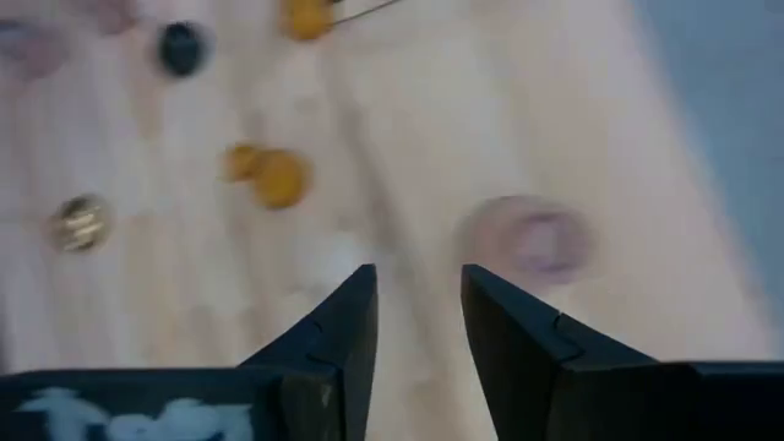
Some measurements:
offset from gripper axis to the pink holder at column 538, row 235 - 14.0 cm to the right, then 10.5 cm down
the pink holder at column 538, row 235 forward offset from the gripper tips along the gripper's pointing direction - 27.8 cm
